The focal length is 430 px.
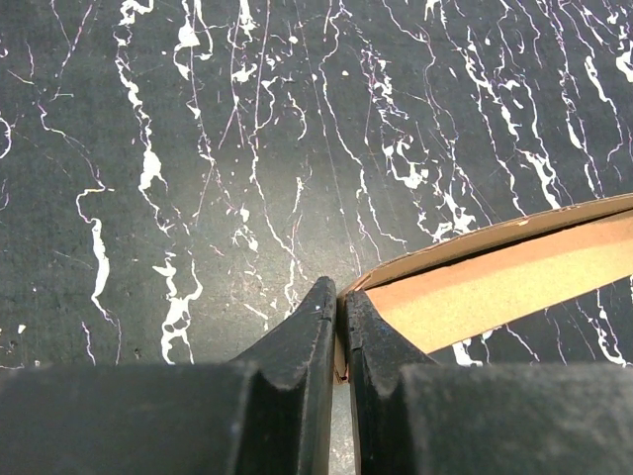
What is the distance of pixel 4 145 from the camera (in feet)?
0.90

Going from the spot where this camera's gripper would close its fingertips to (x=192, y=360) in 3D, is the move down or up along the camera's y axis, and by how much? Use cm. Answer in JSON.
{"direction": "down", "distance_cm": 5.6}

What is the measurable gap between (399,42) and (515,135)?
13.2 centimetres

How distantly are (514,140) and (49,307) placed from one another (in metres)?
0.37

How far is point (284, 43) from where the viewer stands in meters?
0.34

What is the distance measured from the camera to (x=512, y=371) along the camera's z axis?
1.28 inches

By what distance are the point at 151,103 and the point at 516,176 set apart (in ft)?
0.97

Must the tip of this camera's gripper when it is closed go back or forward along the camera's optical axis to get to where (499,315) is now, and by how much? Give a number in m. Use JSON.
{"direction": "forward", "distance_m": 0.020}

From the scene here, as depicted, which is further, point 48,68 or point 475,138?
point 475,138

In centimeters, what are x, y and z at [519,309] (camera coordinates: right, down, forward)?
(8.5, 3.0, 17.2)

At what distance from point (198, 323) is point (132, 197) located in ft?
0.30

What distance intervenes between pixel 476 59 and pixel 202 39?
240 millimetres

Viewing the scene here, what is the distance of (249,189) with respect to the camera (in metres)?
0.30

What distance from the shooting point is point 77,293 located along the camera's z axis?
0.26m

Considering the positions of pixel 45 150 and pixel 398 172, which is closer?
pixel 45 150

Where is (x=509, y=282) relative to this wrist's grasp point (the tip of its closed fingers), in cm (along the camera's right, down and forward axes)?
(7.2, 0.0, 2.4)

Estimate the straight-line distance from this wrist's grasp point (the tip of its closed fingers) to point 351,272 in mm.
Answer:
155

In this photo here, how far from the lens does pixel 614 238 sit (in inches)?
7.49

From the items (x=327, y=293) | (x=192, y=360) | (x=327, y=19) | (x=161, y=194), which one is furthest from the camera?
(x=327, y=19)

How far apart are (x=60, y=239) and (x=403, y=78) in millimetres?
280

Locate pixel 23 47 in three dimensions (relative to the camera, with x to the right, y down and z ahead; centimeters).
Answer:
(-19.3, -12.5, 29.5)

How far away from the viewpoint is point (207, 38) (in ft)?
1.07

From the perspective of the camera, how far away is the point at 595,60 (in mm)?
422

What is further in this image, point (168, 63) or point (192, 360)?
point (168, 63)

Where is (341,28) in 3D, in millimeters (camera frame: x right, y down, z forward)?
(22, -176, 359)

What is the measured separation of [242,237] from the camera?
29.2 centimetres

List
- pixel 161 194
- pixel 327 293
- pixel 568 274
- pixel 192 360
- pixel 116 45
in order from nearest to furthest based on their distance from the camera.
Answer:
pixel 327 293
pixel 568 274
pixel 192 360
pixel 161 194
pixel 116 45
